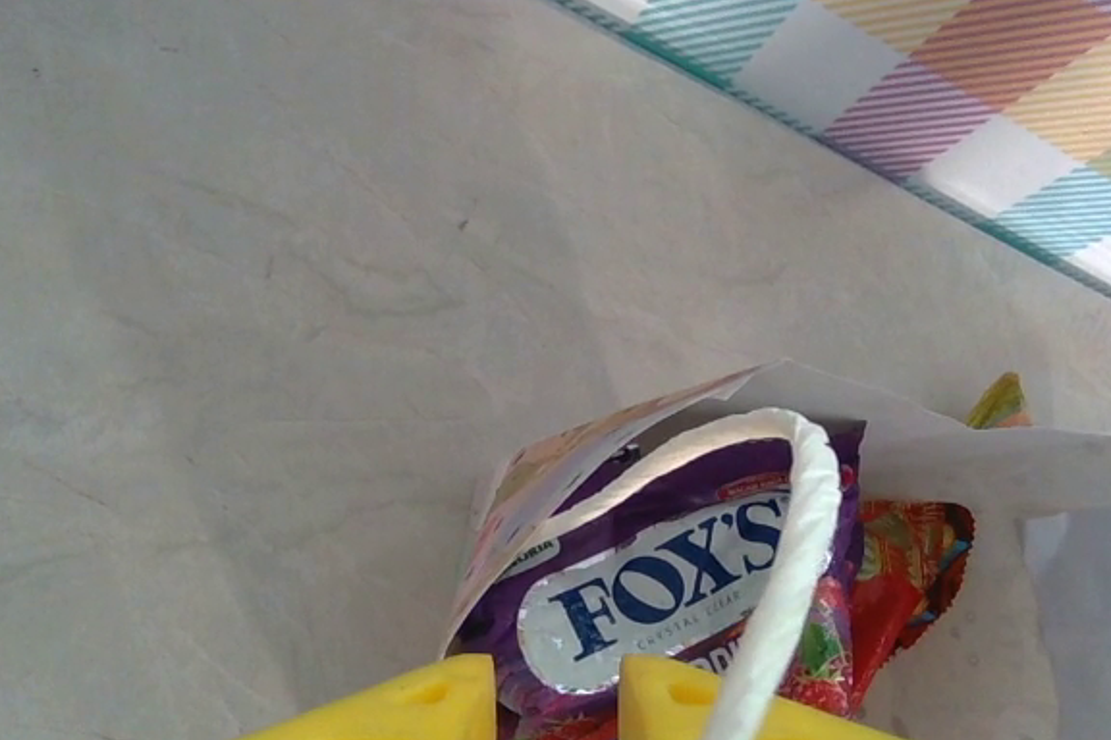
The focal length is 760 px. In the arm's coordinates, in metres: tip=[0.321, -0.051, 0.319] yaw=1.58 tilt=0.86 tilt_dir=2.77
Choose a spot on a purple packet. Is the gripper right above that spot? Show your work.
Purple packet: pixel (679, 590)
Where the gripper would land: (302, 676)
Gap right in the image ≈ 0.081 m
Gap up in the image ≈ 0.024 m
Image right, in the arm's axes = (cos(yaw), sin(yaw)) = (cos(1.58), sin(1.58)) = (-0.009, 1.000)
Image up, in the arm's axes = (-sin(yaw), cos(yaw)) = (-1.000, -0.009)
Move = gap right * image right + gap up * image up = 0.081 * (-0.009, 1.000) + 0.024 * (-1.000, -0.009) = (-0.025, 0.081) m
Target = tip + move = (0.321, -0.051) + (-0.025, 0.081) = (0.296, 0.030) m
Length of the move = sqrt((-0.025)^2 + 0.081^2) = 0.085 m
Lined up (within 0.02 m)? 0.085 >= 0.02, so no
